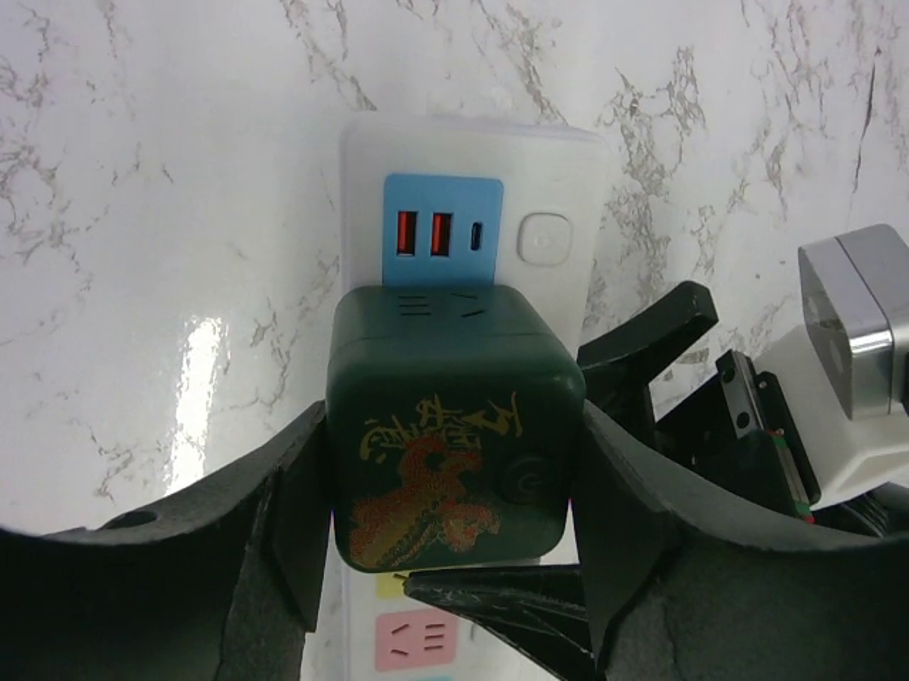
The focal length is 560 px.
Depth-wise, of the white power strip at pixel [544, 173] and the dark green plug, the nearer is the dark green plug.
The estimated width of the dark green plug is 5 centimetres.
